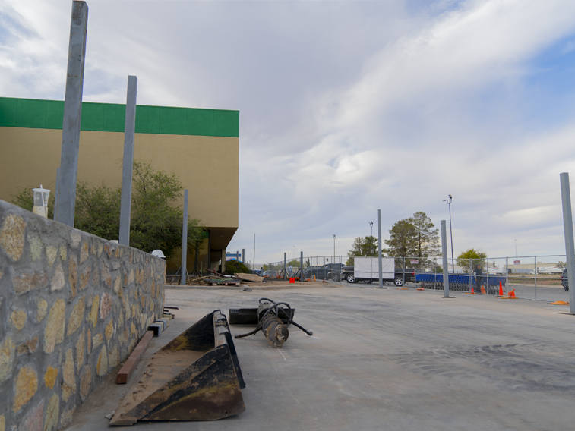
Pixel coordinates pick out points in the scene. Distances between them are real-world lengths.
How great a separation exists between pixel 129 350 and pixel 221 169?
30.2m

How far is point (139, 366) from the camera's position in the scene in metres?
5.11

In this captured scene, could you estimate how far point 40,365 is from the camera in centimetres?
265

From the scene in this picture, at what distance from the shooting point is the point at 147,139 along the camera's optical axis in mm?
34759

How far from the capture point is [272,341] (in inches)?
265

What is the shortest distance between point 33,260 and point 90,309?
140 centimetres

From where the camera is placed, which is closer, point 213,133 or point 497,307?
point 497,307

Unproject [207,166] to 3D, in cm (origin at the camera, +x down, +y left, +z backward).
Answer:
(-425, 693, -3507)

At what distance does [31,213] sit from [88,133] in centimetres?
3541

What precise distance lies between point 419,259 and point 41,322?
3576 centimetres

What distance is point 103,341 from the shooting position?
431 centimetres

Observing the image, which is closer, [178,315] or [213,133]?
[178,315]

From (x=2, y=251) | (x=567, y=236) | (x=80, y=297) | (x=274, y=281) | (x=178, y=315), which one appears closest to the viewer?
(x=2, y=251)

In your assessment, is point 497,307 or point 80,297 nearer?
point 80,297

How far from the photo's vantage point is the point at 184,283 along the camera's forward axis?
26.7 metres

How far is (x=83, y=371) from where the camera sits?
12.0 feet

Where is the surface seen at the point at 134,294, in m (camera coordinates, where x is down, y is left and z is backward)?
(1.16, 2.25, -5.96)

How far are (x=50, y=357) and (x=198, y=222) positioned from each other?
3123cm

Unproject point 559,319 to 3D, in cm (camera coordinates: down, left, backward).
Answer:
(288, -750, -1113)

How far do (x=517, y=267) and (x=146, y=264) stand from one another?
2263 cm

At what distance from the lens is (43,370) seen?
2.70m

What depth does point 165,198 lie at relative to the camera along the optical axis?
32695 millimetres

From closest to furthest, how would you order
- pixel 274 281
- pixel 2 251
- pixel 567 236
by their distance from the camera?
pixel 2 251, pixel 567 236, pixel 274 281
